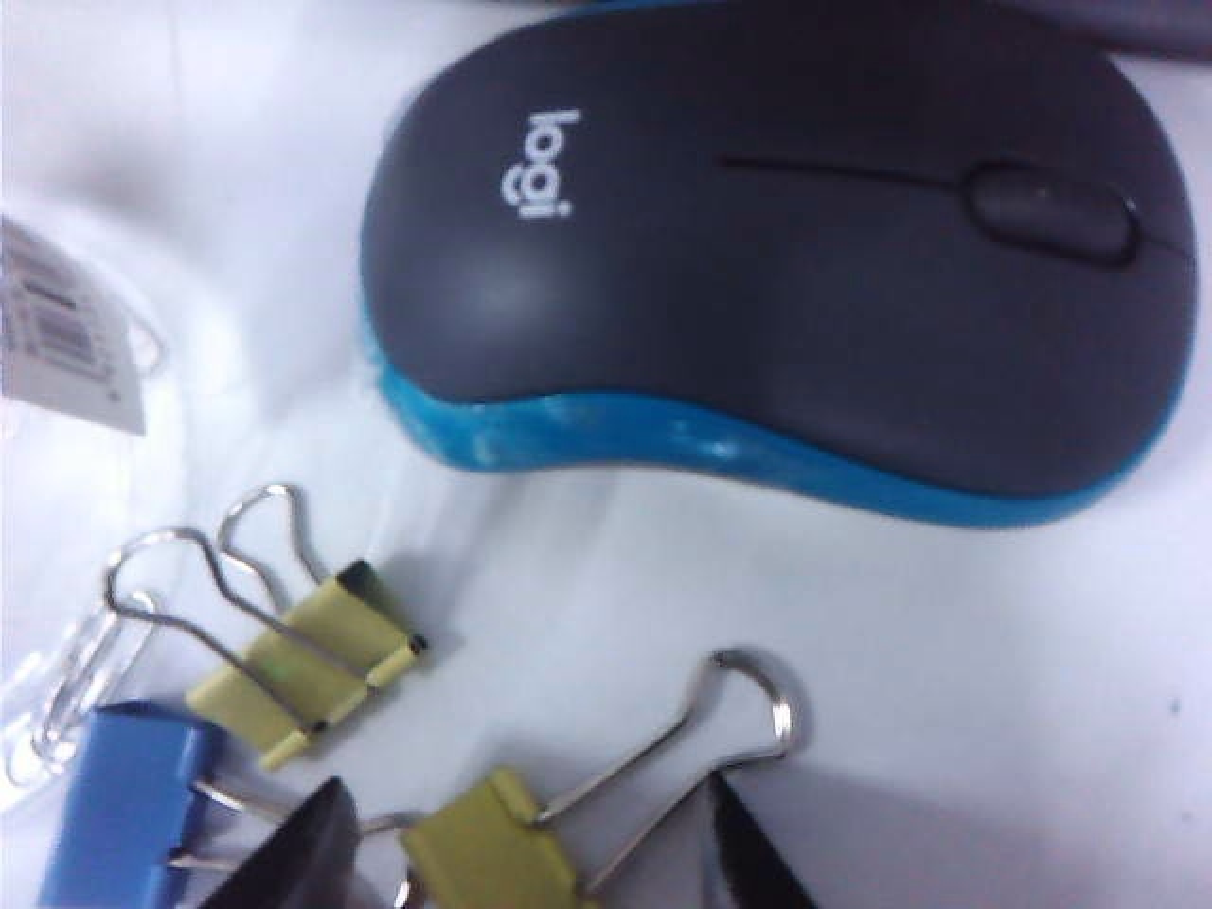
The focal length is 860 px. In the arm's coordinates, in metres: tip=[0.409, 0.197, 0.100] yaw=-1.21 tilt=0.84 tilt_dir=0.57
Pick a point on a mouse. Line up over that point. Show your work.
Mouse: pixel (853, 254)
Spot straight below the gripper: (574, 773)
Offset right in the picture ≈ 0.036 m
Offset up in the picture ≈ 0.050 m
Picture right, in the arm's axes = (cos(yaw), sin(yaw)) = (cos(-1.21), sin(-1.21)) = (0.353, -0.936)
Picture up, in the arm's axes = (-sin(yaw), cos(yaw)) = (0.936, 0.353)
Move = offset right × picture right + offset up × picture up = 0.036 × (0.353, -0.936) + 0.050 × (0.936, 0.353) = (0.060, -0.016) m
New position = tip + move = (0.409, 0.197) + (0.060, -0.016) = (0.469, 0.181) m
Distance to move = √(0.060² + (-0.016)²) = 0.062 m
Lined up before the move (within 0.02 m)? 0.062 ≥ 0.02, so no
